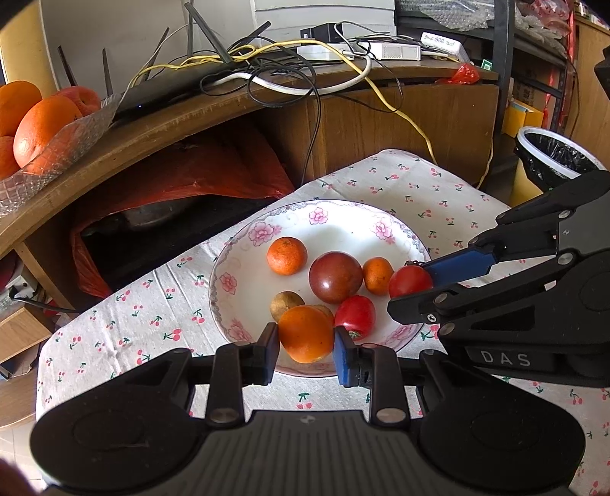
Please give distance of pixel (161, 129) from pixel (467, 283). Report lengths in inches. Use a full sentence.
The distance of pixel (161, 129) from pixel (467, 283) is about 12.7 in.
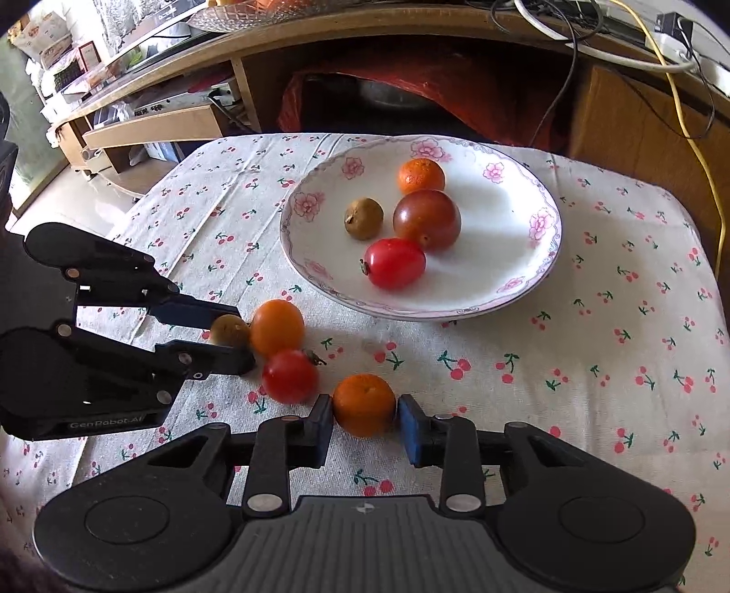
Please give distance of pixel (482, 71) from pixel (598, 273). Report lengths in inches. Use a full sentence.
The distance of pixel (482, 71) from pixel (598, 273) is about 11.7 in.
